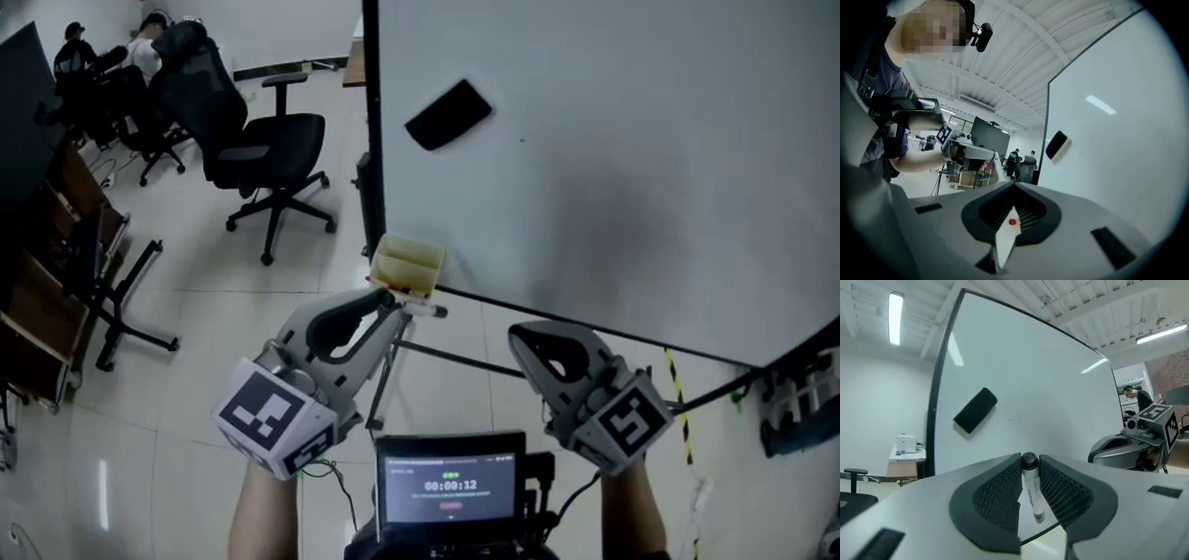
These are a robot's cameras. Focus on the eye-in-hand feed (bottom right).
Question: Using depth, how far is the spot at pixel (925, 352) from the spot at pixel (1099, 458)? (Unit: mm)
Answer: ~3346 millimeters.

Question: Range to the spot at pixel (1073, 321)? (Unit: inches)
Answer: ~56.6 inches.

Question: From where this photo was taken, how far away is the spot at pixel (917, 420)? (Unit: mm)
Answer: ~2491 millimeters.

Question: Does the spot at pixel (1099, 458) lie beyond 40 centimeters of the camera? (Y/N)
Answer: N.

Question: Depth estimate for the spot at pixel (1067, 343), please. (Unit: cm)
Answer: ~56.5 centimeters.

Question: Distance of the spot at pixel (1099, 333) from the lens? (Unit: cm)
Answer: ~187.9 centimeters.

